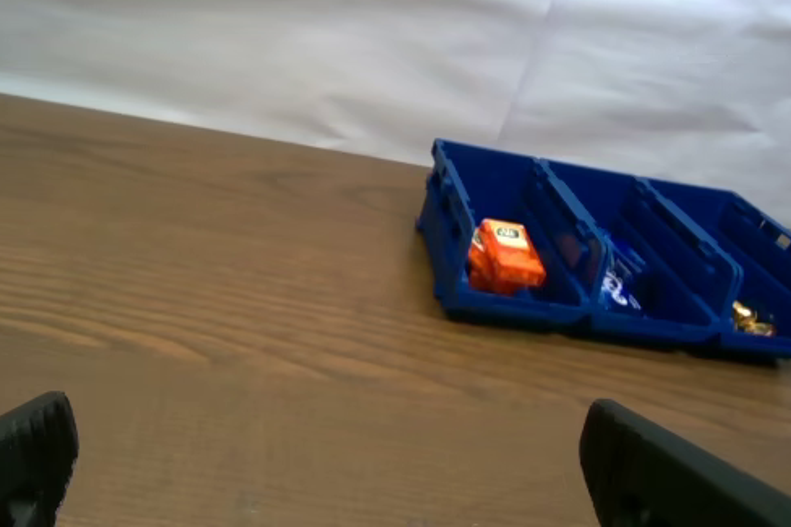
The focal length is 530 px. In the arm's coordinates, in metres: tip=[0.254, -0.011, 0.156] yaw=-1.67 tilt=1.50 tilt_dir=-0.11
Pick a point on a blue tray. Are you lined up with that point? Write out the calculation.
Blue tray: pixel (720, 253)
Where the gripper would land if lowered vertically: below the picture
Gap right in the picture: about 0.293 m
Gap up in the picture: about 0.270 m
Picture right, in the arm's axes = (cos(yaw), sin(yaw)) = (cos(-1.67), sin(-1.67)) = (-0.099, -0.995)
Picture up, in the arm's axes = (-sin(yaw), cos(yaw)) = (0.995, -0.099)
Move = gap right * picture right + gap up * picture up = 0.293 * (-0.099, -0.995) + 0.270 * (0.995, -0.099) = (0.240, -0.318) m
Target = tip + move = (0.254, -0.011) + (0.240, -0.318) = (0.494, -0.329) m
Distance to move = sqrt(0.240^2 + (-0.318)^2) = 0.398 m
Lined up (within 0.02 m)? 0.398 >= 0.02, so no
